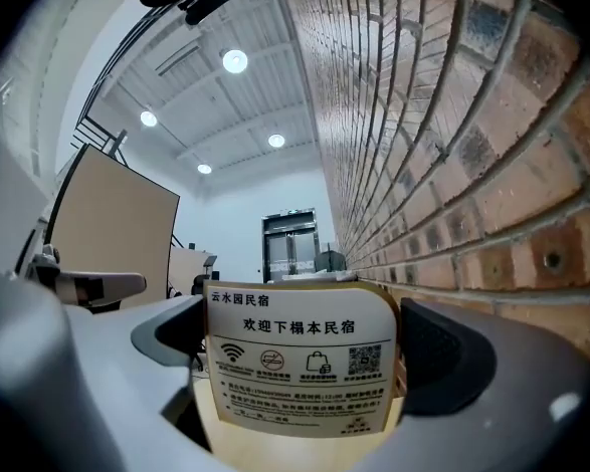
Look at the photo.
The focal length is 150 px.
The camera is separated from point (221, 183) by 5.79 meters.
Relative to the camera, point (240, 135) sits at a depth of 4.52 meters.
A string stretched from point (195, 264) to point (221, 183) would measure 3.84 meters.
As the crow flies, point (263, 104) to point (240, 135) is 1.38 meters.
